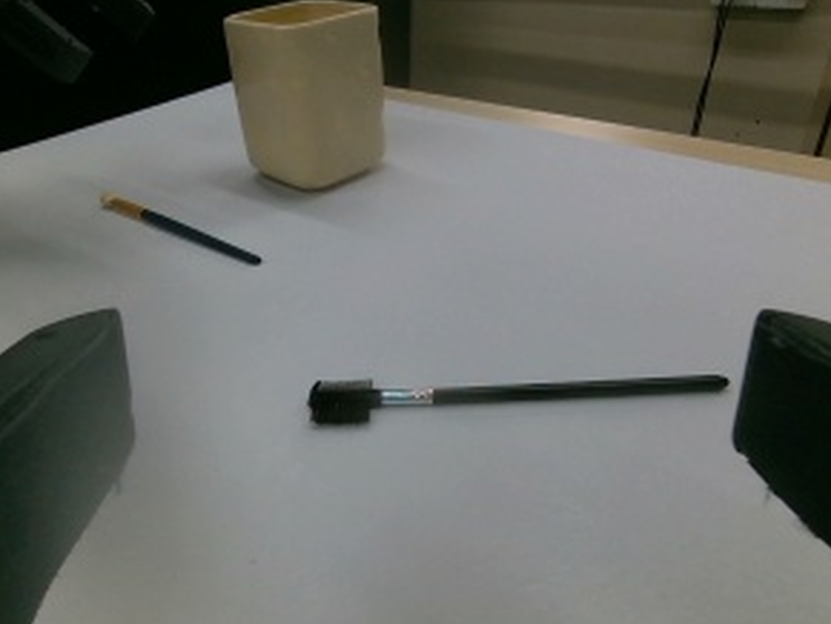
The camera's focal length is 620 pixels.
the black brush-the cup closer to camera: the black brush
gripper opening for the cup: 10 centimeters
